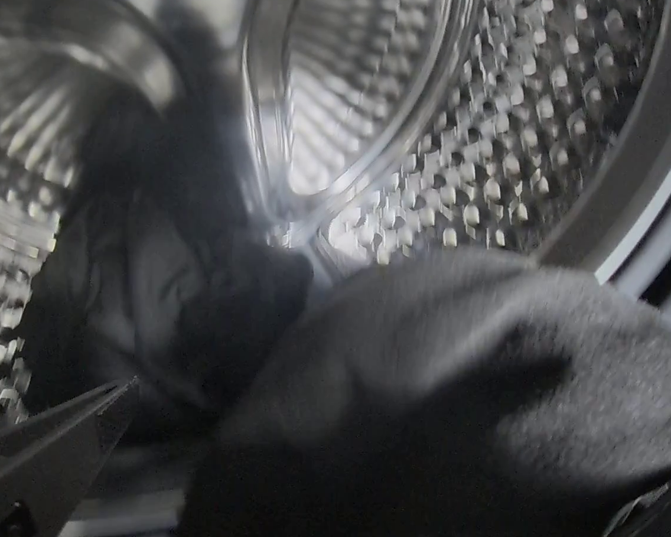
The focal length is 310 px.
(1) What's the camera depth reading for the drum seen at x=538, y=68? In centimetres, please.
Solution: 18.4
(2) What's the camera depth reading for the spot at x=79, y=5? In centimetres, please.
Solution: 9.8
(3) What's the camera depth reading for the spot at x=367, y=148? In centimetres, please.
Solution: 30.4
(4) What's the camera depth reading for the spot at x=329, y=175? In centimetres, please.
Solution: 30.6
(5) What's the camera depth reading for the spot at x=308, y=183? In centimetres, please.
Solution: 29.3
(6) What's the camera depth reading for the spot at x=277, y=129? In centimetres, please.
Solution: 22.0
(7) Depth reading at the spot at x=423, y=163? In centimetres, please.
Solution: 27.9
